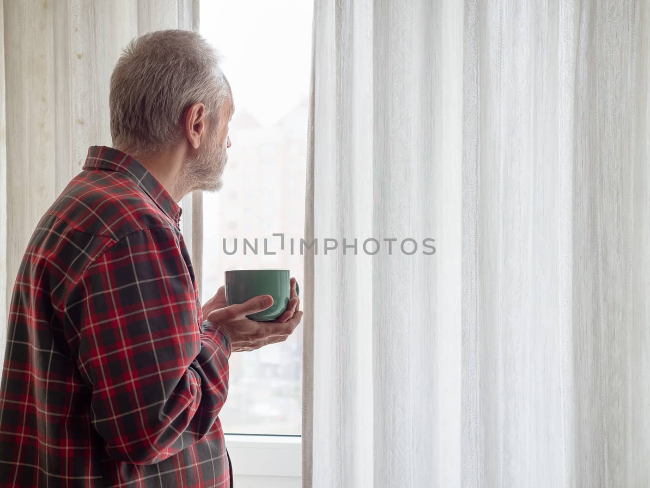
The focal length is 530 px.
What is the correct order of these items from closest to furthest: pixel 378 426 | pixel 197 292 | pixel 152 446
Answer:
1. pixel 152 446
2. pixel 197 292
3. pixel 378 426

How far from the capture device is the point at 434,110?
1245 millimetres

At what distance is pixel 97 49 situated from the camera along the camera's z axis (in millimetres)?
1314

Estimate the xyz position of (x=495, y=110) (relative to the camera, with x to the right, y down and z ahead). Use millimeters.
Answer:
(395, -308, 1231)

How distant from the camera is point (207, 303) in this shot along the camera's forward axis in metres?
0.90

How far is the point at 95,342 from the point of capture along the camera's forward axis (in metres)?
0.58

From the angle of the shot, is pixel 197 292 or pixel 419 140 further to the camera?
pixel 419 140

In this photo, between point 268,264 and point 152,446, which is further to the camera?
point 268,264

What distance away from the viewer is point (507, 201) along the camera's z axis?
122 cm

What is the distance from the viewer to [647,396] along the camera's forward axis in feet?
3.91

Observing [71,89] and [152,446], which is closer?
[152,446]

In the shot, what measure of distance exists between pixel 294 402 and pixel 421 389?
39 cm

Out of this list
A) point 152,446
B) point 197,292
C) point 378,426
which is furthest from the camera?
point 378,426

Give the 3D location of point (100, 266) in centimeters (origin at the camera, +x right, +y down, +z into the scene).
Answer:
(-25, 2, 59)

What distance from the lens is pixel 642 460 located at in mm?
1189

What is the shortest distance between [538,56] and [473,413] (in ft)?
2.73

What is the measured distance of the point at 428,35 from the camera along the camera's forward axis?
1.25 metres

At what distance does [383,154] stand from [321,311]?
1.29ft

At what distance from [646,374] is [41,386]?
120 cm

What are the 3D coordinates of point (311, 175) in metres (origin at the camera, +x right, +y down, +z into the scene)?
(-0.03, -0.16, 1.26)

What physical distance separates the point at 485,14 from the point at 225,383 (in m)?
1.02

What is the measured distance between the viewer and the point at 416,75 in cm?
125

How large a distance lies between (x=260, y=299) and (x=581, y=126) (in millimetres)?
886
